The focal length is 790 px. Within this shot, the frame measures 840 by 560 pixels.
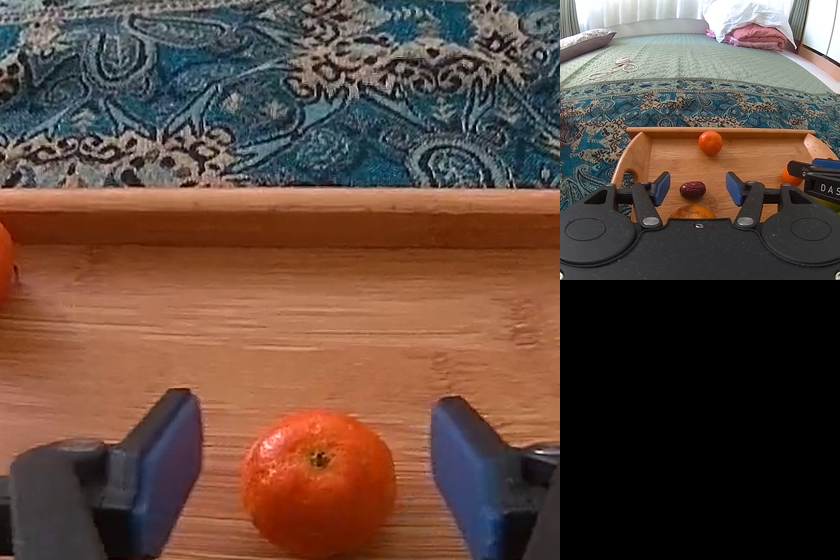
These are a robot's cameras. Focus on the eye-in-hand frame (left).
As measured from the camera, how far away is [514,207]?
0.244m

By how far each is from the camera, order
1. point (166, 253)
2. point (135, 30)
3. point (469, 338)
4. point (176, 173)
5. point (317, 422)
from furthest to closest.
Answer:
point (135, 30) → point (176, 173) → point (166, 253) → point (469, 338) → point (317, 422)

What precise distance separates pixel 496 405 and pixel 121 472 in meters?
0.143

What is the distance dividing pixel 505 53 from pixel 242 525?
247 millimetres

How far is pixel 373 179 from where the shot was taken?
0.959 feet

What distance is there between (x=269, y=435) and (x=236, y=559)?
0.112 feet

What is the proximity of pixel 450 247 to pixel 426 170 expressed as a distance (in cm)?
5.0

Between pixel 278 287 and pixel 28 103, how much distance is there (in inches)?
6.79

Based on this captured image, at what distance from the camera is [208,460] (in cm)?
21.2

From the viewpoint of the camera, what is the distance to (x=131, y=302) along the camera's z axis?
252mm

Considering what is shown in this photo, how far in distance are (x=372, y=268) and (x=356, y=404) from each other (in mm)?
50

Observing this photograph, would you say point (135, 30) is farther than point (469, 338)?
Yes

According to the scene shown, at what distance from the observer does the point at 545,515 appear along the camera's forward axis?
0.079 meters

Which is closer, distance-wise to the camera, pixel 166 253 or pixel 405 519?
pixel 405 519

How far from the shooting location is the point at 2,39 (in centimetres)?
39.3

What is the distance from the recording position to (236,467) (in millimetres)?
211

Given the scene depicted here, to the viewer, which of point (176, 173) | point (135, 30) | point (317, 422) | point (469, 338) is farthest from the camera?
point (135, 30)

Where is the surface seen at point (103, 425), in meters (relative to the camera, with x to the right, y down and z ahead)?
(-0.050, 0.042, 0.222)

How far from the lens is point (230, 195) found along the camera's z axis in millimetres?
258

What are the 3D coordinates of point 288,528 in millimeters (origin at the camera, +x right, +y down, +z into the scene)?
(2, 58, 181)

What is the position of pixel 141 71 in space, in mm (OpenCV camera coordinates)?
(-63, -94, 352)

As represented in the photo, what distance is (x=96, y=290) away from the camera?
0.257m
